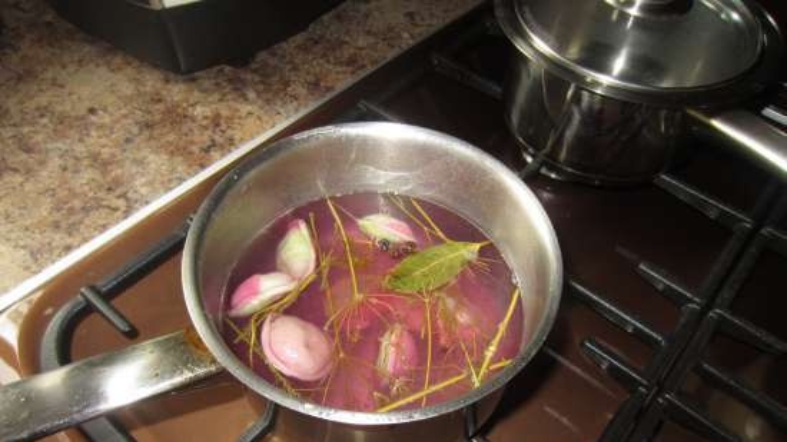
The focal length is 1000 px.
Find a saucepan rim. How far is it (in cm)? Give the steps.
Pixel: (342, 414)
Opposite edges: (182, 276), (560, 282)
Size in pixels = √((560 - 182)² + (282 - 276)²) = 378 px
Actual size ≈ 14.7 cm
Distance from the camera = focal length · actual size / size in pixels = 1000 · 14.7 / 378 = 38.9 cm
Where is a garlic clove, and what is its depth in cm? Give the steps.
Pixel: (296, 348)
Opposite edges: (264, 323), (329, 371)
Size in pixels = √((329 - 264)² + (371 - 323)²) = 81 px
Actual size ≈ 3.4 cm
Distance from the camera = focal length · actual size / size in pixels = 1000 · 3.4 / 81 = 42.0 cm
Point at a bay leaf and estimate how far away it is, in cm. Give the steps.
Pixel: (431, 268)
Opposite edges: (385, 286), (485, 243)
Size in pixels = √((485 - 385)² + (286 - 243)²) = 109 px
Actual size ≈ 4.9 cm
Distance from the camera = focal length · actual size / size in pixels = 1000 · 4.9 / 109 = 45.0 cm
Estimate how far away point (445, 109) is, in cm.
55.9
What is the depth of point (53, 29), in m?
0.583
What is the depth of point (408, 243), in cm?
47.6
